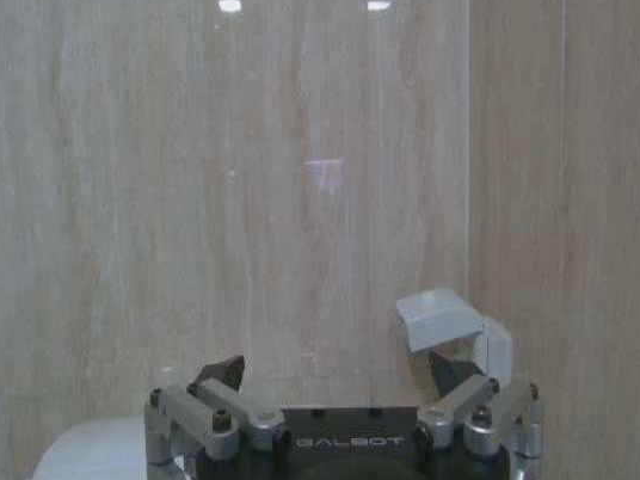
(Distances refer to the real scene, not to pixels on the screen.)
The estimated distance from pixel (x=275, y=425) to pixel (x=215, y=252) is 57.0 cm.
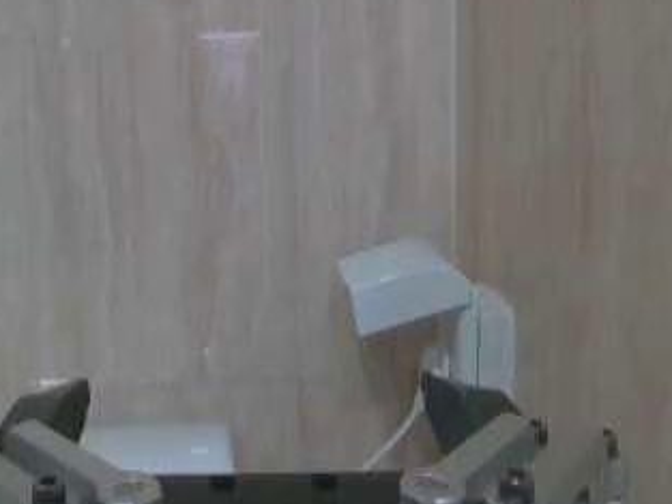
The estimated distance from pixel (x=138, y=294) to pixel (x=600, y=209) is 46.3 cm.
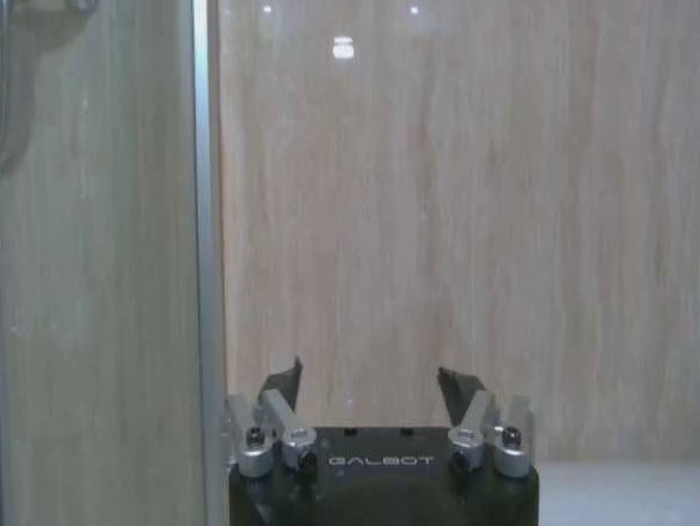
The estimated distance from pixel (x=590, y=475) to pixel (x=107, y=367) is 71.7 cm.
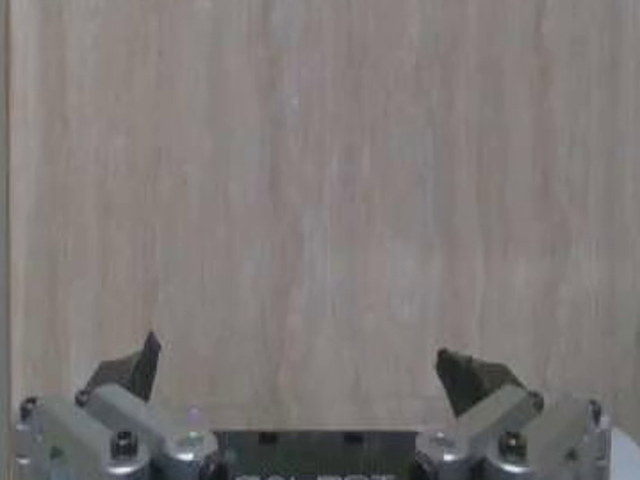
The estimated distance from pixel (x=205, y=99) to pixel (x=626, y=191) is 61.8 cm.
